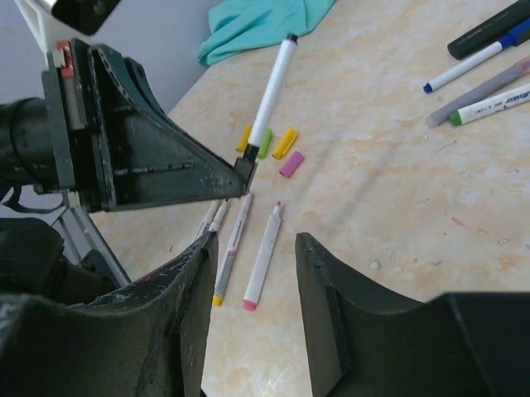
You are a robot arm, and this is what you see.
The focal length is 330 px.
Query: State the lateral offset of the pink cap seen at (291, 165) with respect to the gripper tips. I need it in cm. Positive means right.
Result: +3.4
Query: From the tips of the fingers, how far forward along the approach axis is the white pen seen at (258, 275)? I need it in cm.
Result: 5.8
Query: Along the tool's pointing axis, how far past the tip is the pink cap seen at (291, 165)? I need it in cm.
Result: 17.6
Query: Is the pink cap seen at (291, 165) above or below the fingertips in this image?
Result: above
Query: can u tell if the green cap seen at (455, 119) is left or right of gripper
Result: right
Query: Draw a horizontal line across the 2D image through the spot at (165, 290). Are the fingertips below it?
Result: no
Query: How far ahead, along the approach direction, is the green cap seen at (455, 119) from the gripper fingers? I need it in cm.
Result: 15.0
